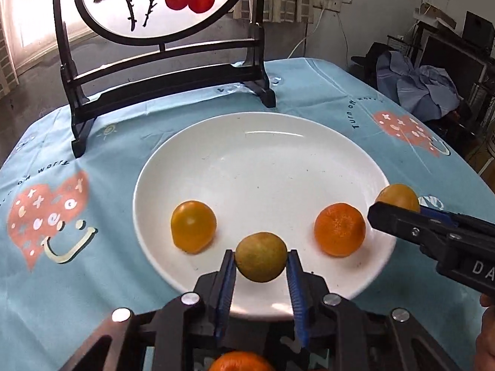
Query: To pick up the greenish fruit, how wide is it across? No need to be exact.
Result: 0.03m.
Query: ok so the plate and the greenish fruit, which one is further away from the camera in this shot
Result: The plate.
